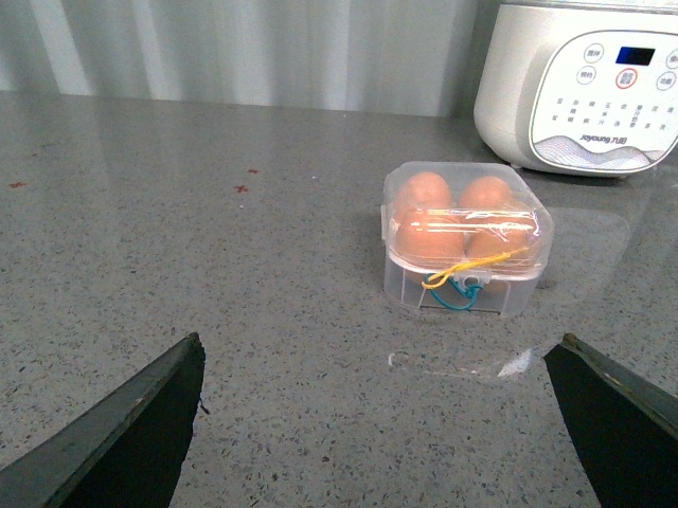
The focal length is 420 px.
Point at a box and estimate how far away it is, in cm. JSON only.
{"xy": [467, 232], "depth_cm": 24.7}
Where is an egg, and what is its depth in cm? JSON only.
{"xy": [427, 191], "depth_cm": 28.9}
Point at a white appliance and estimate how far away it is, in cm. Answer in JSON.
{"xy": [577, 94], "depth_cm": 41.4}
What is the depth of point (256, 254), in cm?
31.5
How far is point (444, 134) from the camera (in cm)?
62.4
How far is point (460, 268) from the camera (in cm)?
24.6
